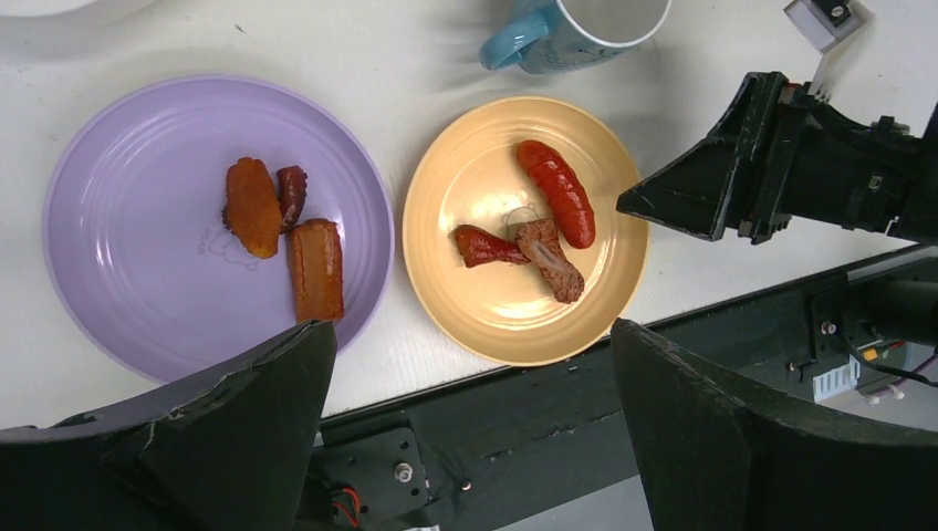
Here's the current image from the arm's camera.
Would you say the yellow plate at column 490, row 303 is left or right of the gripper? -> right
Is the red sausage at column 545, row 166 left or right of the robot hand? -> right
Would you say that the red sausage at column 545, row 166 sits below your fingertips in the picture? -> No.
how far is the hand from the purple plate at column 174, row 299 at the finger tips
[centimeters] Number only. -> 25.1
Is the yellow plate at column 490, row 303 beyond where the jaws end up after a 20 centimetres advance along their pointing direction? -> No.
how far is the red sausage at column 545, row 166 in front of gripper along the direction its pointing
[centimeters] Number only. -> 20.4
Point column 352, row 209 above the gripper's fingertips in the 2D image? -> Yes.
